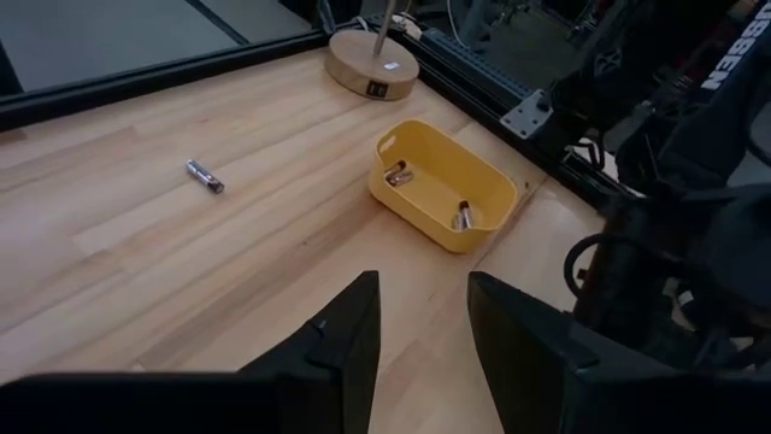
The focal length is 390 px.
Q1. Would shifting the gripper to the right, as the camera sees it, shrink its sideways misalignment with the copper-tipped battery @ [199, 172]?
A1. no

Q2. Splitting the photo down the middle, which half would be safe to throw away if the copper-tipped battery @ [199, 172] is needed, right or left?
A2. right

